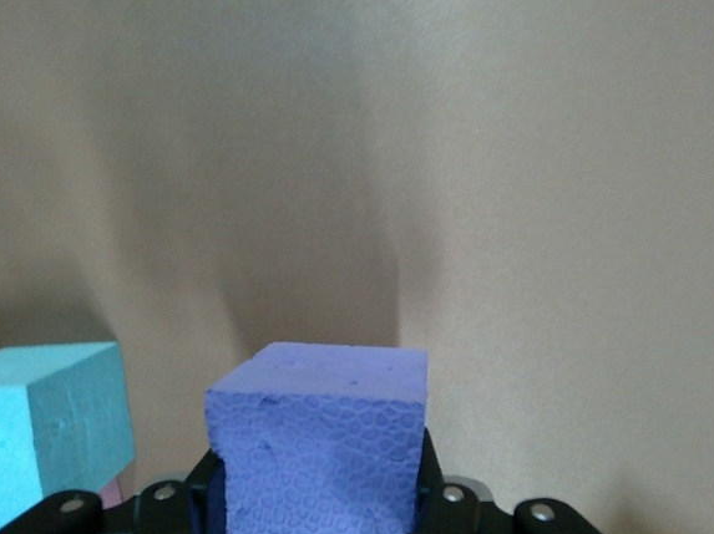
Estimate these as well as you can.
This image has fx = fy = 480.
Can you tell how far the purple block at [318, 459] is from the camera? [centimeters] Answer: 12 centimetres
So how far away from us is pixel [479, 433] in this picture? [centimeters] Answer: 22 centimetres
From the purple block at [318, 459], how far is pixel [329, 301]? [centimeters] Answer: 10 centimetres
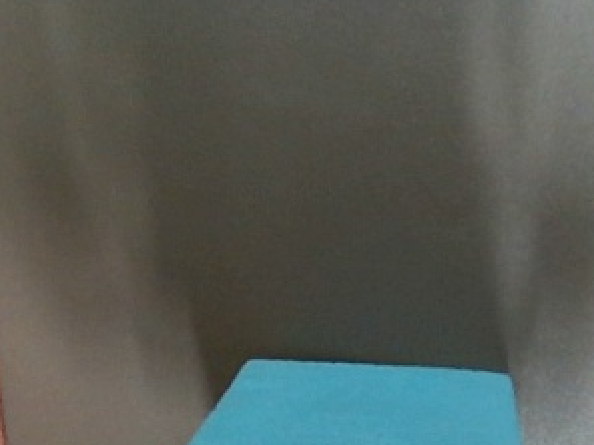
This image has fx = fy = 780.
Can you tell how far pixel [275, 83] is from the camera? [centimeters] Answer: 16 centimetres
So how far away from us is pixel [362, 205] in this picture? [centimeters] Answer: 17 centimetres
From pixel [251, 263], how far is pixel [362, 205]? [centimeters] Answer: 3 centimetres
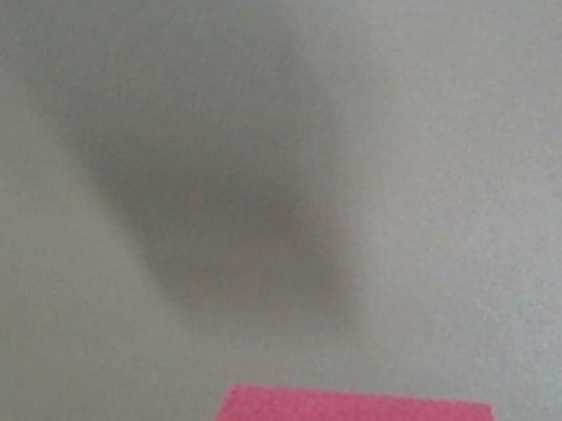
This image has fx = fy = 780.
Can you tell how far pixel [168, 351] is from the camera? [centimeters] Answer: 30 centimetres
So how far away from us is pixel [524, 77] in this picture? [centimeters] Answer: 26 centimetres
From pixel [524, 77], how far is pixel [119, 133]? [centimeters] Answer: 14 centimetres
